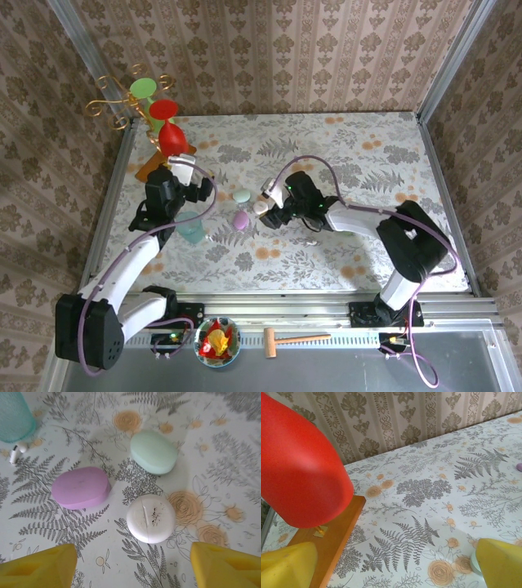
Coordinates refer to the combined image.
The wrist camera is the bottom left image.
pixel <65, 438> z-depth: 22.1 centimetres
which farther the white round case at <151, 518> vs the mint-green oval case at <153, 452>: the mint-green oval case
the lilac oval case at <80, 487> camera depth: 16.1 centimetres
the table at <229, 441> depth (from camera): 21.2 centimetres
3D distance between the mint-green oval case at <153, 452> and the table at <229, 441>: 11.5 centimetres
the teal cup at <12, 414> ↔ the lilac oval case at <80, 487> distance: 13.4 centimetres
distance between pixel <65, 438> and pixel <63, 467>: 4.6 centimetres
